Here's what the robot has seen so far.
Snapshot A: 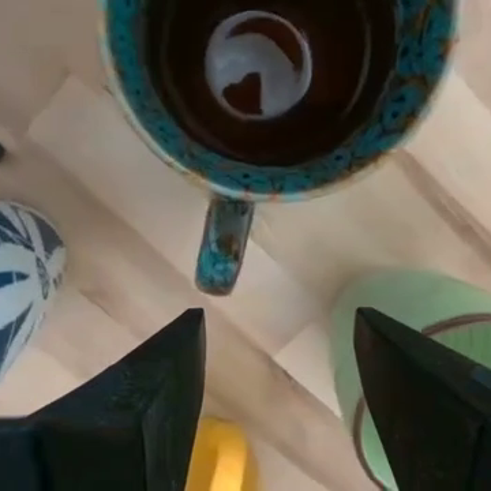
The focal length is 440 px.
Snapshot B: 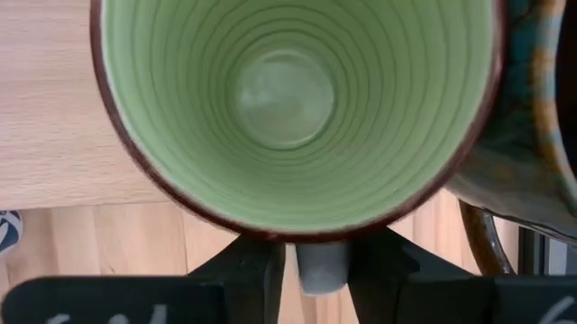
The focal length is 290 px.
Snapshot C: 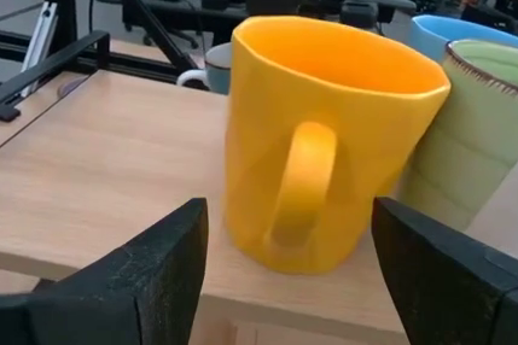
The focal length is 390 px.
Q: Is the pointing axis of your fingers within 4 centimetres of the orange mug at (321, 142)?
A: Yes
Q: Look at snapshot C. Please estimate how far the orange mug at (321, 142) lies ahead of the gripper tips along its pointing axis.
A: Looks like 1.9 centimetres.
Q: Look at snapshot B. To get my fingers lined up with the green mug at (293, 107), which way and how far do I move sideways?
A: Just about 0.7 centimetres left.
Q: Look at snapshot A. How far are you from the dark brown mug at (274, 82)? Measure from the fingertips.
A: Close to 15.1 centimetres.
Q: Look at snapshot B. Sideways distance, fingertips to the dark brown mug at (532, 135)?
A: Should be 4.4 centimetres right.
